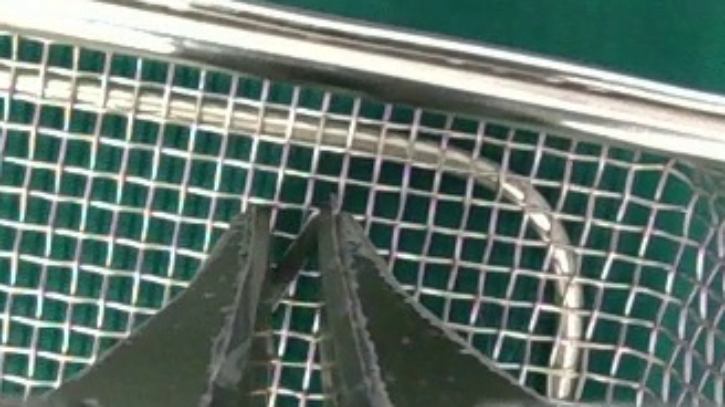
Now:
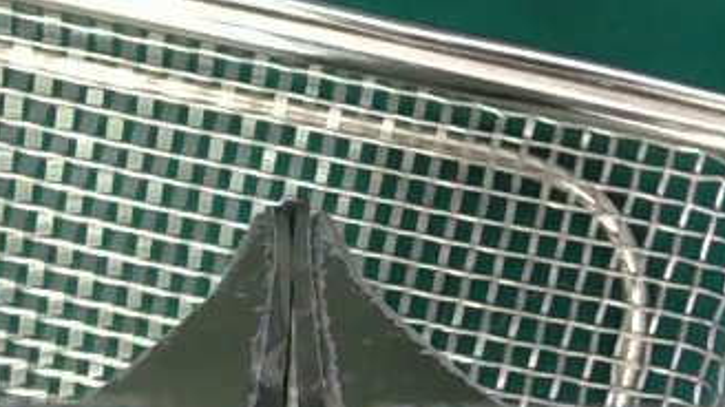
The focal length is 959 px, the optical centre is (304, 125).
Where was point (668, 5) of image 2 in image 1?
out of view
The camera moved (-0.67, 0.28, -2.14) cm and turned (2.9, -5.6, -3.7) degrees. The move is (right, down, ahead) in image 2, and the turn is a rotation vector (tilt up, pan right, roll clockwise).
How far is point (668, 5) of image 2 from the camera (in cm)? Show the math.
Same point in image 1: out of view, so can't triangulate
Estimated depth ≈ 17.4 cm
